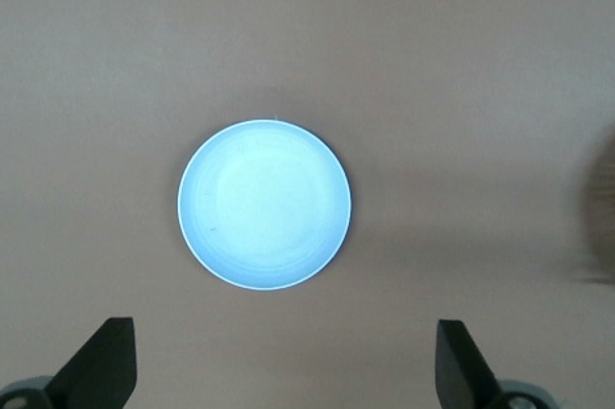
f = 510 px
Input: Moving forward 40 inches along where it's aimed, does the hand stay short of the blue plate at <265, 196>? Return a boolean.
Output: False
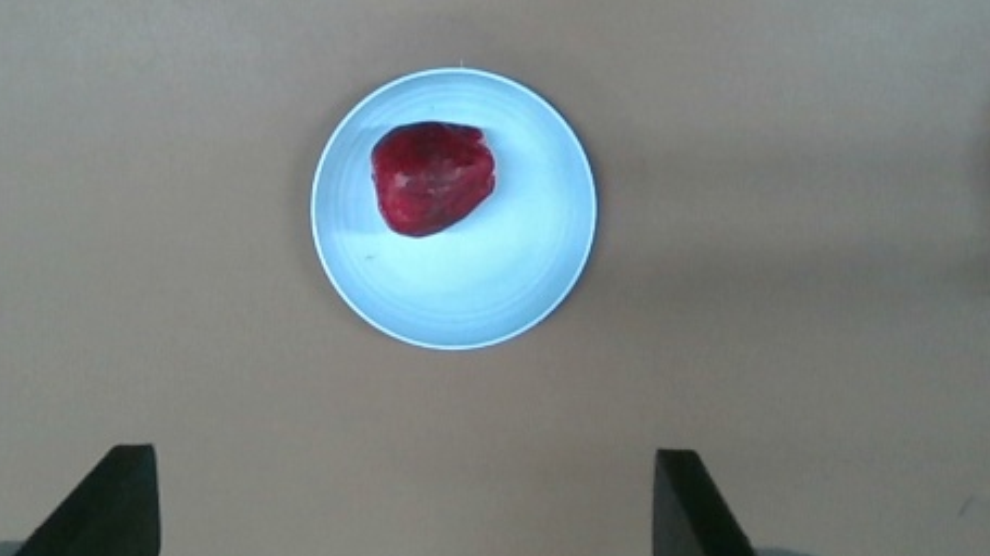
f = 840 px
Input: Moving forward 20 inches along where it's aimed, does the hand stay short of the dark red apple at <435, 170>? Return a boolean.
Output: False
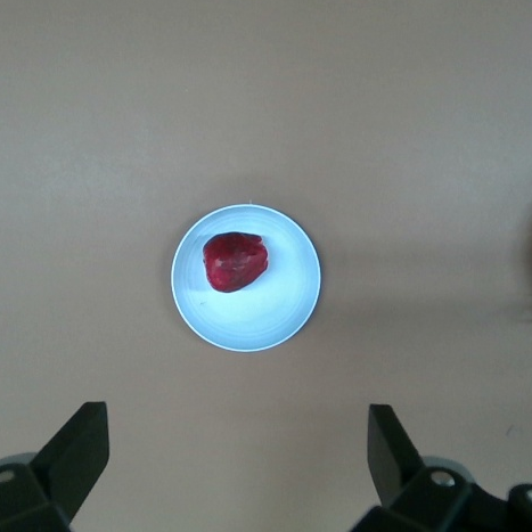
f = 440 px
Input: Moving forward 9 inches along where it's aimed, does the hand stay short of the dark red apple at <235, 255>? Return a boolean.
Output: True
